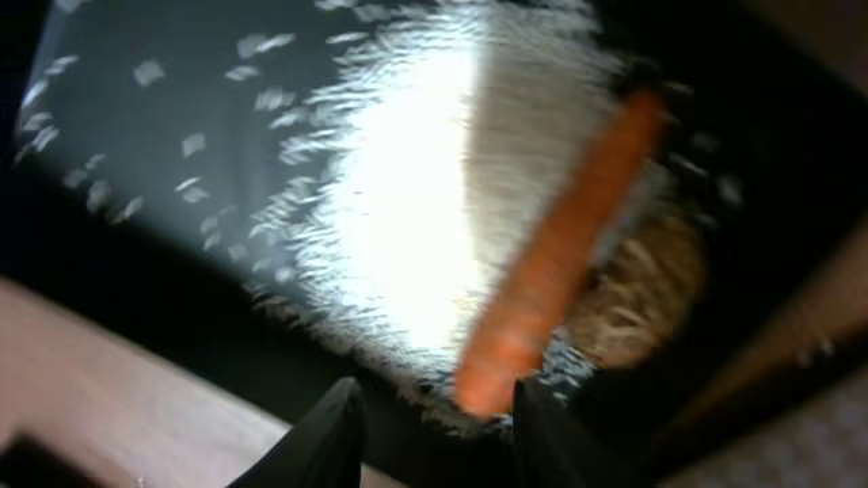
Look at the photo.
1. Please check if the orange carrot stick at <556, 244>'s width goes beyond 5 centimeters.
no
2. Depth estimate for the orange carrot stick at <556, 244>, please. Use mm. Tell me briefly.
The z-distance from the camera to the orange carrot stick at <556, 244> is 168 millimeters.
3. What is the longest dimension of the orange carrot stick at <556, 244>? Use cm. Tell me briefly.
Taking its longest dimension, the orange carrot stick at <556, 244> measures about 14.0 centimeters.
